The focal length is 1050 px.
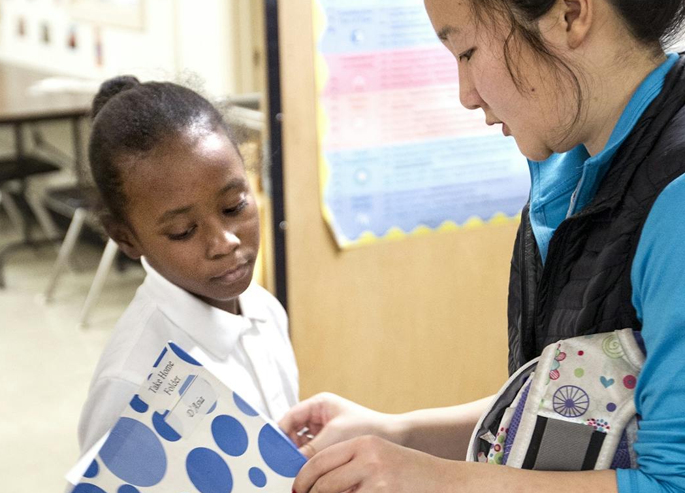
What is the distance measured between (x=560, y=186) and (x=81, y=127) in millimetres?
5058

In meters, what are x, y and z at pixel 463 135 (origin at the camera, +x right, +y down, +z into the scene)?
(0.30, -0.27, 2.55)

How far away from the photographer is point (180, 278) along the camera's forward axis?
1.35 metres

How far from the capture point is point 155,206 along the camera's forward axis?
1.32 m

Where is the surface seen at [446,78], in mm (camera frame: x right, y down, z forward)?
(252, -406, 2514)

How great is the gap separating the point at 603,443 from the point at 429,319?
169 centimetres

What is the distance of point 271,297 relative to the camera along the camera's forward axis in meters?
1.60

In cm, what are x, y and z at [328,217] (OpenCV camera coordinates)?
(-3, -7, 241)

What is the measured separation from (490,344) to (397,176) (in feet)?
1.74

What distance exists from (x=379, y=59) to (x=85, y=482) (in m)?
1.59

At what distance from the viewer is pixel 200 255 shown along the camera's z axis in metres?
1.32

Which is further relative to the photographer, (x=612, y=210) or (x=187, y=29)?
(x=187, y=29)

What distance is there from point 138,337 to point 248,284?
0.17 meters

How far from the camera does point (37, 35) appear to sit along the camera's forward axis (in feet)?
21.4

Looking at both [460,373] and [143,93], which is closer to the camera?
[143,93]

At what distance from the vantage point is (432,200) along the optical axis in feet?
8.37

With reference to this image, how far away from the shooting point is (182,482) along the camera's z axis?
3.31 feet

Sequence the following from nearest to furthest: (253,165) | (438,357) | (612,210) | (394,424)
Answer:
(612,210) → (394,424) → (253,165) → (438,357)

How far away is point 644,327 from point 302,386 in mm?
1664

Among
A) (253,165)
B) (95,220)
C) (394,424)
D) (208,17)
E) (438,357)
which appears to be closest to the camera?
(394,424)

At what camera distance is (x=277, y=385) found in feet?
4.78

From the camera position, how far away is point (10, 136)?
7102 millimetres

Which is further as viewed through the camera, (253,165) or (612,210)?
(253,165)
